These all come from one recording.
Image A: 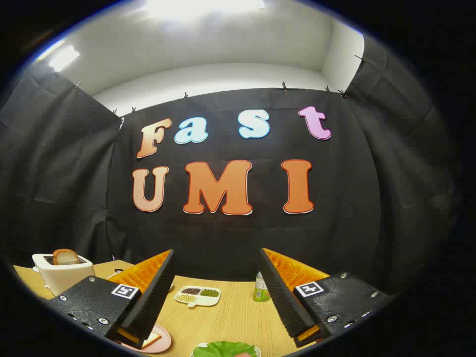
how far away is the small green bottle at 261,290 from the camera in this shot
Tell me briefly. I'd say 15.5 inches.
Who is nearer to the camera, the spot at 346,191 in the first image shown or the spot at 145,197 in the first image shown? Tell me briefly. The spot at 346,191 in the first image shown sits closer.
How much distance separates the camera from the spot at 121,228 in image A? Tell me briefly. 36.4 inches or so.
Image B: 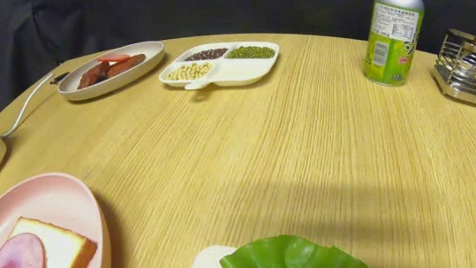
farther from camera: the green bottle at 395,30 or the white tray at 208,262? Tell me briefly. The green bottle is farther.
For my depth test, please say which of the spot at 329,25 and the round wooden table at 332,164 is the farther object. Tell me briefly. The spot at 329,25 is the more distant one.
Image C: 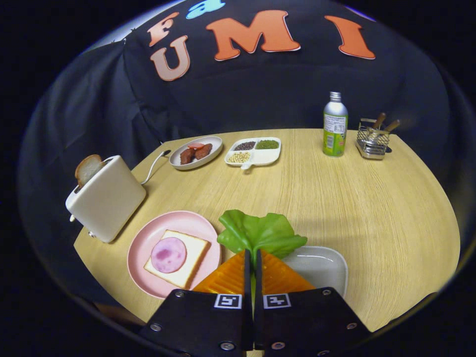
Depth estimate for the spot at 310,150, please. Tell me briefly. Looks like 16.4 inches.
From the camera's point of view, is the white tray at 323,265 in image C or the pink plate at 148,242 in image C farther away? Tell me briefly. The farther one is the pink plate.
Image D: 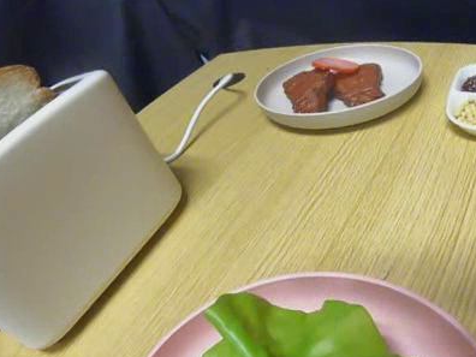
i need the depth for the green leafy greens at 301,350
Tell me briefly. Around 5.7 inches.
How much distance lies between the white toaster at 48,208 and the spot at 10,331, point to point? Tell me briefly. It's about 4.7 inches.
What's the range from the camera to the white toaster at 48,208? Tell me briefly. 10.6 inches.
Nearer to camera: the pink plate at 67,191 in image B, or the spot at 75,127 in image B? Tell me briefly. The pink plate at 67,191 in image B is closer to the camera.
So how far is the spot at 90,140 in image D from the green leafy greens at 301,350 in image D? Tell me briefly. Around 9.1 inches.
